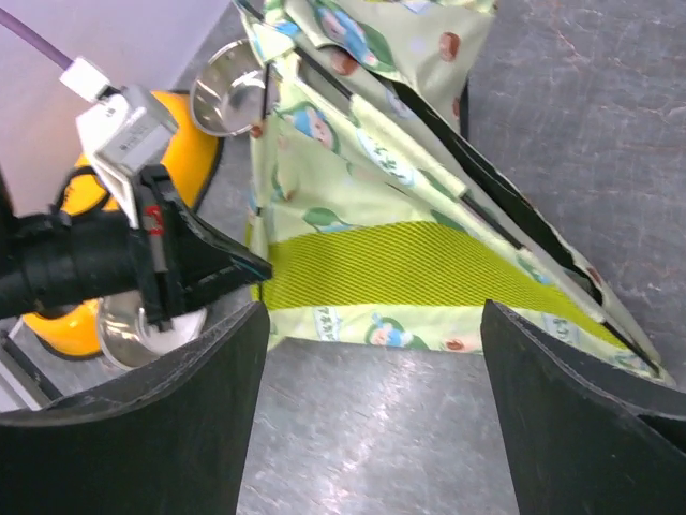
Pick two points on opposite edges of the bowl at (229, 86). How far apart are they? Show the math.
Physical span ≈ 12.0 cm
Edge pixels: (228, 44), (228, 135)
Apparent span = 135 - 44 = 91 px
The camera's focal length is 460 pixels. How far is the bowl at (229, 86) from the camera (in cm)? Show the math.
Depth = focal length * physical span / apparent span = 460 * 12.0 / 91 = 60.7 cm
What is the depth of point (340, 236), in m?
0.38
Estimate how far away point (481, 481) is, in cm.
38.5
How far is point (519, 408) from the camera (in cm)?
11.1
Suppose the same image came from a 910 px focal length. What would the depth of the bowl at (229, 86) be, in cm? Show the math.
Depth = focal length * physical span / apparent span = 910 * 12.0 / 91 = 120.0 cm
